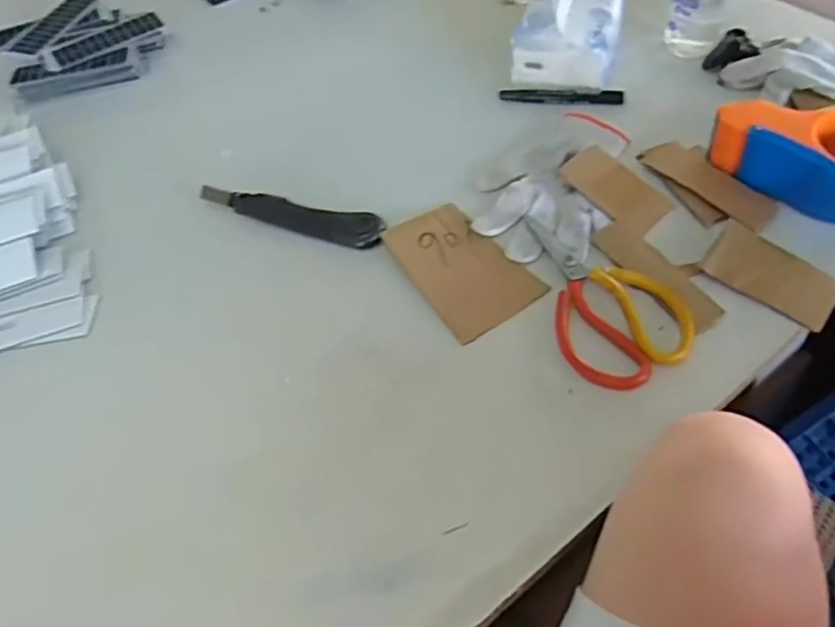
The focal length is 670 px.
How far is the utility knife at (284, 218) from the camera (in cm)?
60.3
